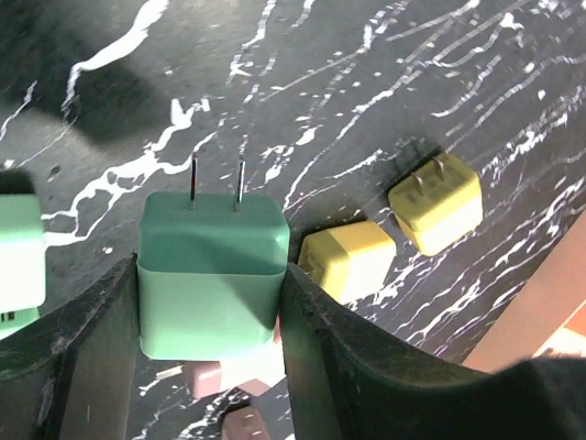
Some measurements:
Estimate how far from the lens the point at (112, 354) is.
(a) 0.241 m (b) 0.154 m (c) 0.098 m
c
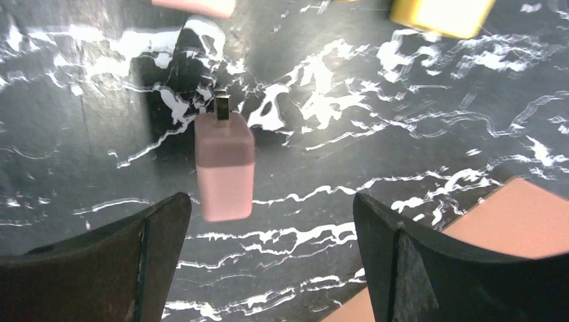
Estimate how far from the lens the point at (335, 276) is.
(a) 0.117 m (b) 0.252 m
b
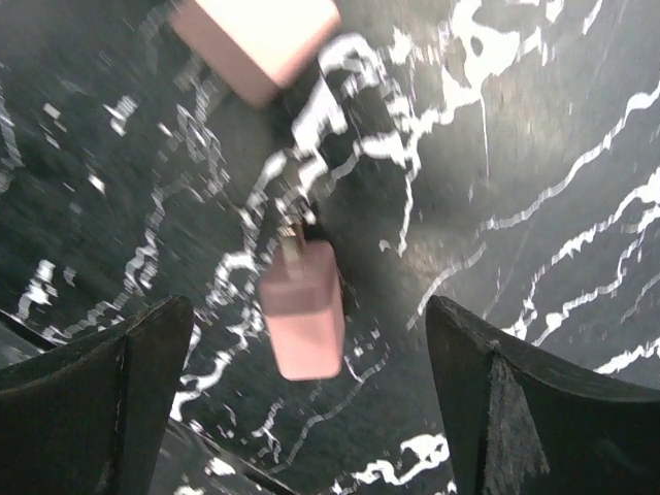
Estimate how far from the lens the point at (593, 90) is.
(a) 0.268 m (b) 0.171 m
b
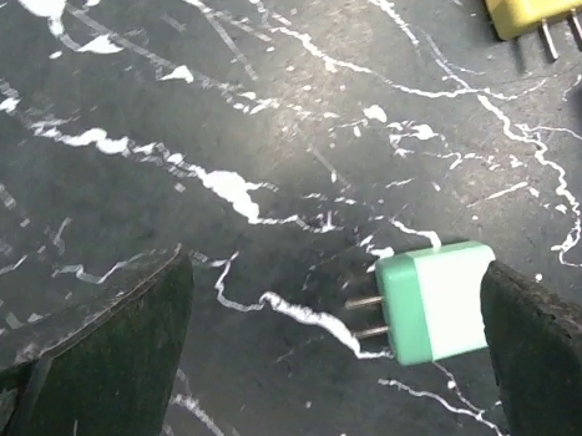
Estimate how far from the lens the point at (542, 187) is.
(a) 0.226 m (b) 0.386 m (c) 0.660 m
a
